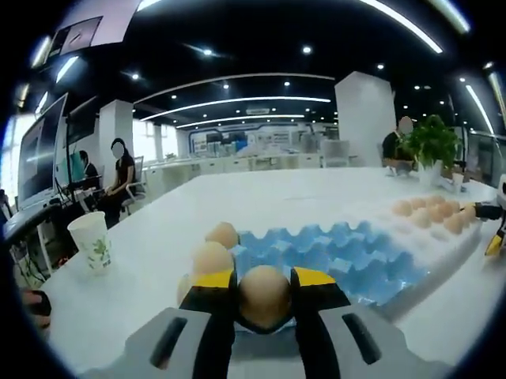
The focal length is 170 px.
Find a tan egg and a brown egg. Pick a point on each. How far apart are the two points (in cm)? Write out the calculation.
Tan egg: pixel (224, 233), depth ~ 19.0 cm
Brown egg: pixel (264, 288), depth ~ 9.1 cm
Difference in the image plane ~ 4.6 cm
Depth difference = 19.0 - 9.1 = 9.9 cm
Total distance = sqrt(difference in the image plane**2 + depth difference**2) = sqrt(4.6**2 + 9.9**2) = 10.9 cm
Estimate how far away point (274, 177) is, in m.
0.80
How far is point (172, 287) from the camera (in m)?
0.15
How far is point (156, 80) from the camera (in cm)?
258.9
